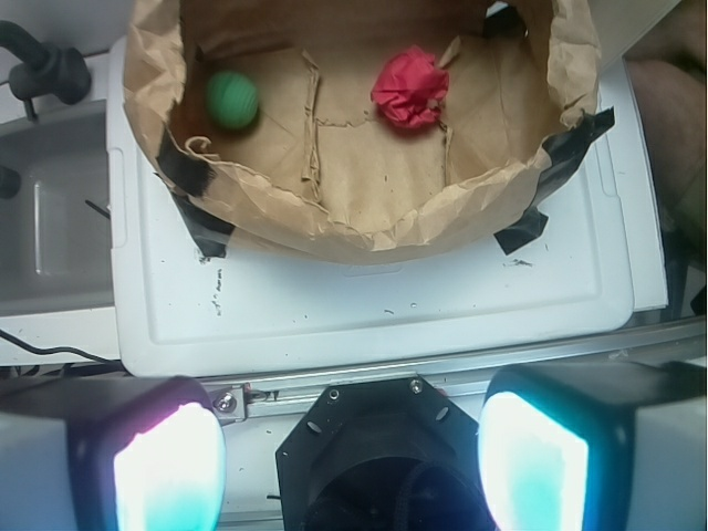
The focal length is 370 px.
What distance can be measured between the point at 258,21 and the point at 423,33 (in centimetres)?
13.1

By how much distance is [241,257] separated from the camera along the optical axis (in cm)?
28.9

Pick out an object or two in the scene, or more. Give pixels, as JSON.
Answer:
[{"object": "bag", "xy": [365, 228]}, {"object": "red paper", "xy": [412, 86]}, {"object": "green ball", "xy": [230, 100]}]

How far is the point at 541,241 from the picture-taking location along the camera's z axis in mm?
285

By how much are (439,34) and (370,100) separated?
0.261 feet

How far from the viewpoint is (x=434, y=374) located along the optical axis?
0.918ft

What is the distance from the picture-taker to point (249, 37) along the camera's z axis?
27.8 centimetres

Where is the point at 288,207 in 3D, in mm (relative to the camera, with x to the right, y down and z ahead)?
(-22, -29, 165)

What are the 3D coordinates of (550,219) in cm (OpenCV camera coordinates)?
(17.2, -4.1, 28.6)

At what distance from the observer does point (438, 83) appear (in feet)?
0.828

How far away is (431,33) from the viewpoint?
28.5cm

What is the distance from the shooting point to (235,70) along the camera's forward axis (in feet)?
0.942

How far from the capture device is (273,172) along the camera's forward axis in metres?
0.281
